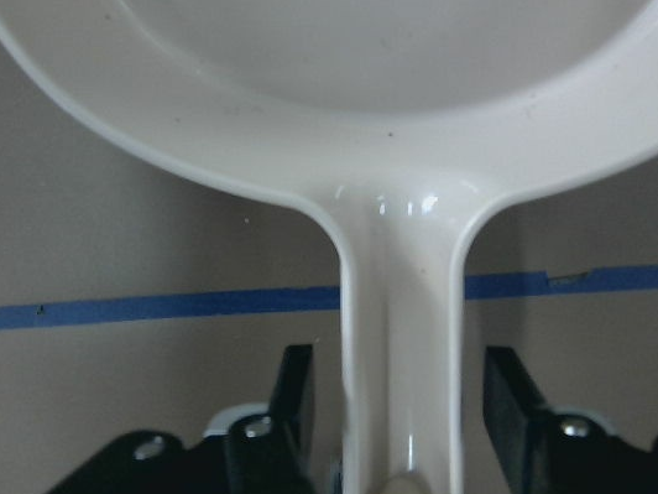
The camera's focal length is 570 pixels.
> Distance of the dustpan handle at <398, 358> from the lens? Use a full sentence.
In camera coordinates, the dustpan handle at <398, 358> has a depth of 6.2 inches.
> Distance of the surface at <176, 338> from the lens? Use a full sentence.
In camera coordinates, the surface at <176, 338> has a depth of 8.7 inches.
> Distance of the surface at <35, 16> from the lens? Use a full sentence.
In camera coordinates, the surface at <35, 16> has a depth of 5.8 inches.
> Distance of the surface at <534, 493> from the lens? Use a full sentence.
In camera coordinates, the surface at <534, 493> has a depth of 4.4 inches.
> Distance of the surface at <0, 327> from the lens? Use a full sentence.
In camera coordinates, the surface at <0, 327> has a depth of 8.8 inches.
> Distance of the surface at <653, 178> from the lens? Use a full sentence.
In camera coordinates, the surface at <653, 178> has a depth of 7.8 inches.
